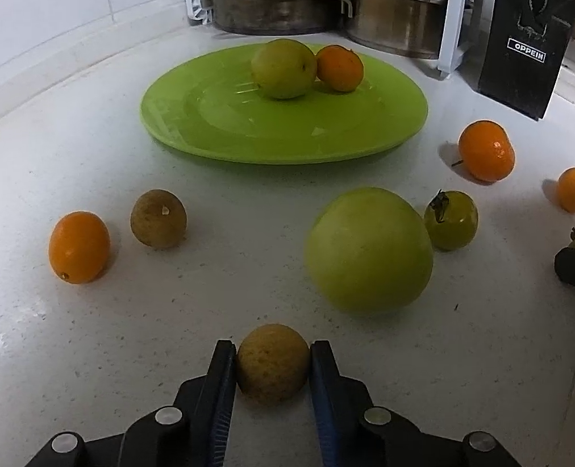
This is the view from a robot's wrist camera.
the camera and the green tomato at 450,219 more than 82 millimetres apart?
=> yes
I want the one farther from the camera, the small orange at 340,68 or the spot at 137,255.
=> the small orange at 340,68
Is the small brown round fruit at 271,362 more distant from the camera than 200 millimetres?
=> no
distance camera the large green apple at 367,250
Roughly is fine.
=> about 114 millimetres
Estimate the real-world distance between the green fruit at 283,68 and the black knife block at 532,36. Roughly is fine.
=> about 261 millimetres
